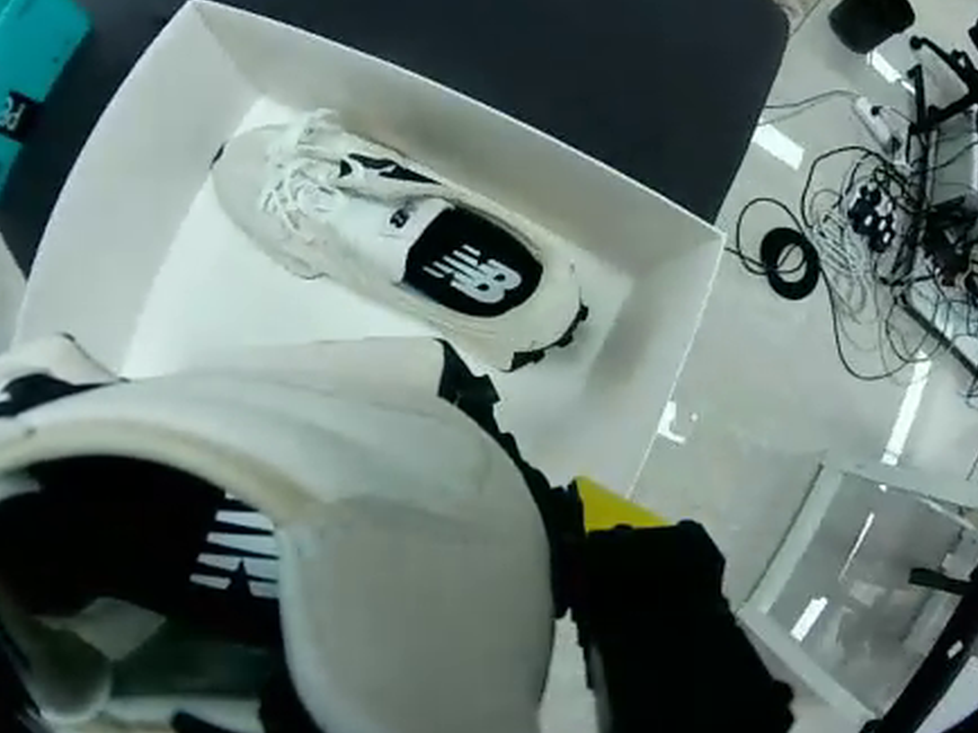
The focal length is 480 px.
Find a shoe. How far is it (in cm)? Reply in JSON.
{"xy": [341, 208], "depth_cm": 25.6}
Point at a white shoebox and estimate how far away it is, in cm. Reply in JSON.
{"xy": [145, 271], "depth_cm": 30.7}
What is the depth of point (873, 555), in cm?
91.1
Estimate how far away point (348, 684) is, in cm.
4.7
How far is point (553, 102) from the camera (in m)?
0.37
